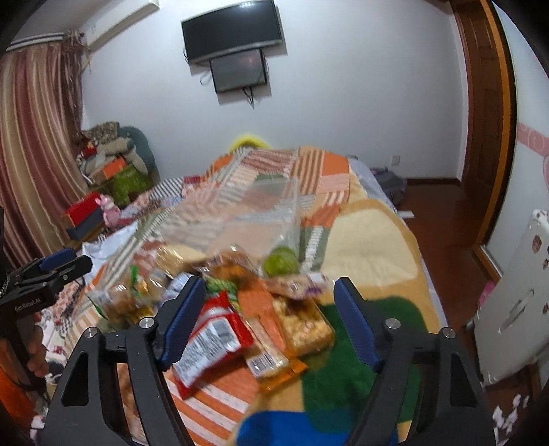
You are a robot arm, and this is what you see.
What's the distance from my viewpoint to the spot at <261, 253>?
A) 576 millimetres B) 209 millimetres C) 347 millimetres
C

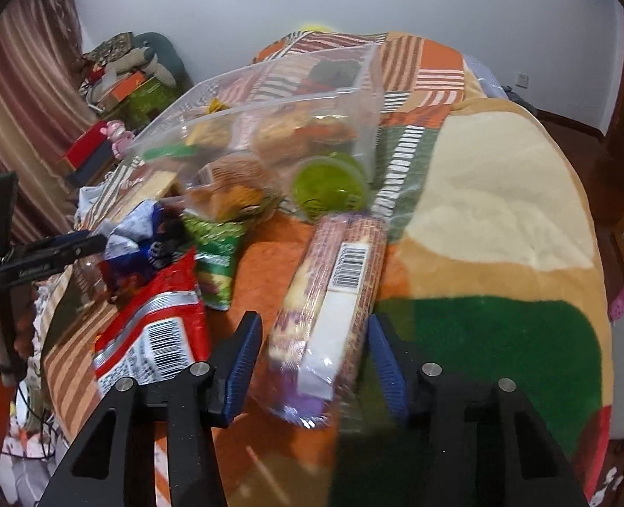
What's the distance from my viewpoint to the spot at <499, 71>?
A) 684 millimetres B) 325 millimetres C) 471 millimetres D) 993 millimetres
D

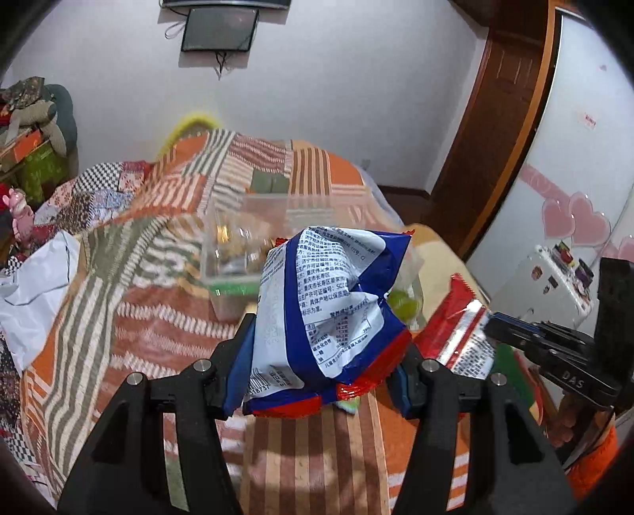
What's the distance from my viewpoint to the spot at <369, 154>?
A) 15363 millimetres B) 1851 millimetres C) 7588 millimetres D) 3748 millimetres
B

